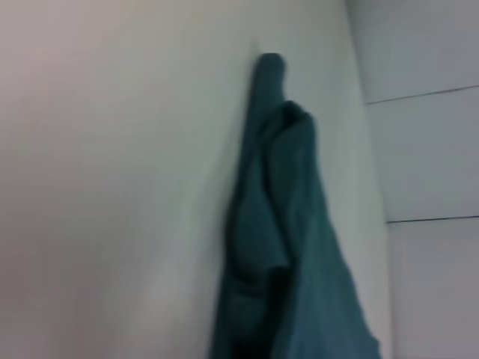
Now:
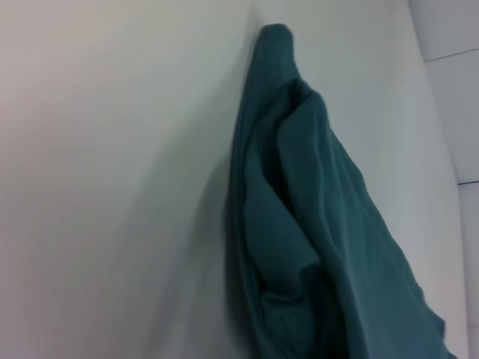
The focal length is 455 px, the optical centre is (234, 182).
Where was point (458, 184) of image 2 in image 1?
[387, 222]
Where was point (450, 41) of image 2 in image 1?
[388, 87]
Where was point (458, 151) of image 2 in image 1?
[388, 191]
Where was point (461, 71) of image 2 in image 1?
[396, 116]
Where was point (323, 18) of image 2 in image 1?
[293, 35]
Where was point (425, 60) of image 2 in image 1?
[366, 103]
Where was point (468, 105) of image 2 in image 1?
[400, 149]
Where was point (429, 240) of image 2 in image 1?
[365, 266]
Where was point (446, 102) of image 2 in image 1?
[381, 144]
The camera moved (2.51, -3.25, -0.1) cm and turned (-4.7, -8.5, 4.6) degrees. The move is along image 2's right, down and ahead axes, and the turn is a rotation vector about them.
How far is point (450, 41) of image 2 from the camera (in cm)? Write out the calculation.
Same point in image 1: (388, 87)
Lens distortion: small
Corrected for the turn = (388, 87) rotated by (4.7, 8.5, -4.6) degrees = (462, 24)
Parallax in y = 24 - 41 = -17 px
Pixels from centre = 24 - 182 = -158 px
Depth = (focal length · move down - pixels from centre · move ahead) / parallax = (455 · (-3.25) - (-158) · (-0.1)) / (-17) = (-1478.75 - 15.8) / (-17) = -1494.55 / (-17) = 87.9 cm
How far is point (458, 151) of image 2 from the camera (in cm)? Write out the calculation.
Same point in image 1: (388, 191)
Lens distortion: small
Corrected for the turn = (388, 191) rotated by (4.7, 8.5, -4.6) degrees = (467, 137)
Parallax in y = 137 - 151 = -14 px
Pixels from centre = 137 - 182 = -45 px
Depth = (focal length · move down - pixels from centre · move ahead) / parallax = (455 · (-3.25) - (-45) · (-0.1)) / (-14) = (-1478.75 - 4.5) / (-14) = -1483.25 / (-14) = 105.9 cm
